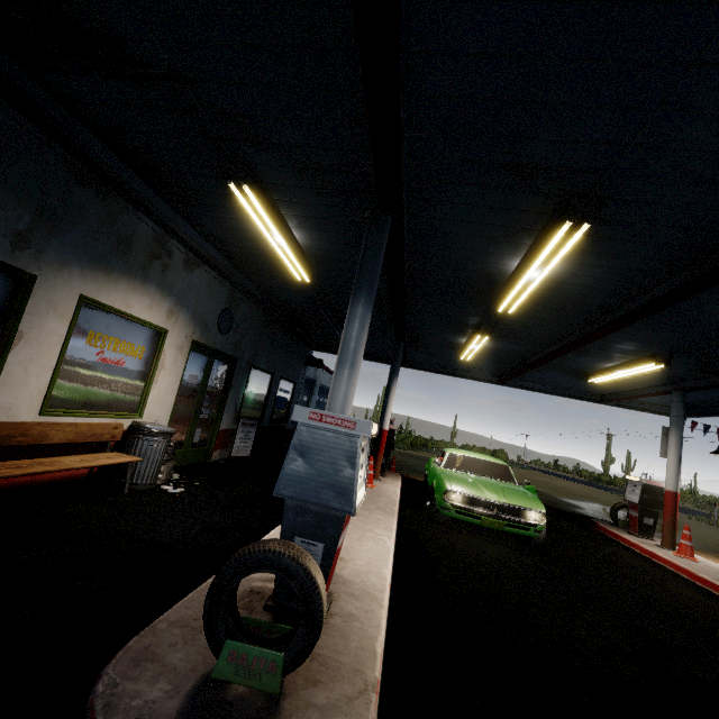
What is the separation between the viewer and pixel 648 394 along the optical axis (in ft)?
34.2

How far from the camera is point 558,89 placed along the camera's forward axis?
8.45 ft

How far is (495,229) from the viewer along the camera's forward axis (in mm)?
4398

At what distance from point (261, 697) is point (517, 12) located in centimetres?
417

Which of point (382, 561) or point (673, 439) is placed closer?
point (382, 561)

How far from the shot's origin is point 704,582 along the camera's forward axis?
6.73 m

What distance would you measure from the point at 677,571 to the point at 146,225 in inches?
465

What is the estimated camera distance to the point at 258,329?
9773 mm

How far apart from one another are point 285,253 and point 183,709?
5626 millimetres

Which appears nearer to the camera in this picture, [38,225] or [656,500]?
[38,225]

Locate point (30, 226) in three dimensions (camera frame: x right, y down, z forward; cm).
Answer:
(-359, -145, 393)

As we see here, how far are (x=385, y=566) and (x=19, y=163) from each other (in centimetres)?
578

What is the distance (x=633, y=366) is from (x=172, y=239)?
32.8ft

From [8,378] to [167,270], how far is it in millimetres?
2767

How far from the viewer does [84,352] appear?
4.89m

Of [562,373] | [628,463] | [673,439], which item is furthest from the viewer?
[628,463]

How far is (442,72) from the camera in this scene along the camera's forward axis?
2.63m

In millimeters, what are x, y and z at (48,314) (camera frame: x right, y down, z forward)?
(-3699, -542, 4281)

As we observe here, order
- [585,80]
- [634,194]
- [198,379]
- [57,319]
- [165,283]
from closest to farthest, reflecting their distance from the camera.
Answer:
[585,80] → [634,194] → [57,319] → [165,283] → [198,379]

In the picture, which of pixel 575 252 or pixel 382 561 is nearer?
pixel 382 561

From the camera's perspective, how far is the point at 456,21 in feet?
7.52

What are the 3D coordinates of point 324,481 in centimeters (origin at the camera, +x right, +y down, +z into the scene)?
(-27, 92, 270)

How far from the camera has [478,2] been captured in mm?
2168
